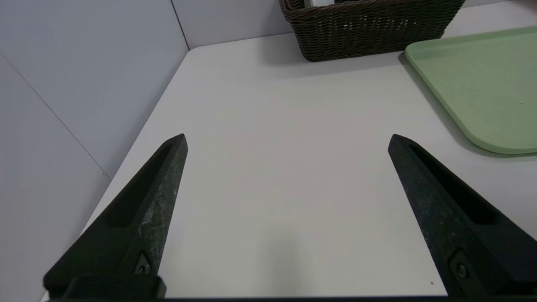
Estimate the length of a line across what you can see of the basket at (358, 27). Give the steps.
True size: about 24.8 cm
Edge pixels: (293, 30), (444, 30)
Size in pixels = 444 - 293 = 151 px
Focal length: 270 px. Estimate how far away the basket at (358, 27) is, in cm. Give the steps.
Depth = focal length * true size / size in pixels = 270 * 24.8 / 151 = 44.3 cm
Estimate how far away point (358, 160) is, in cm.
30.3
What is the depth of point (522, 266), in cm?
6.3
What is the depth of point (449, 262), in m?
0.082
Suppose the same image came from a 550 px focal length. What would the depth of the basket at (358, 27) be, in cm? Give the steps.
Depth = focal length * true size / size in pixels = 550 * 24.8 / 151 = 90.3 cm
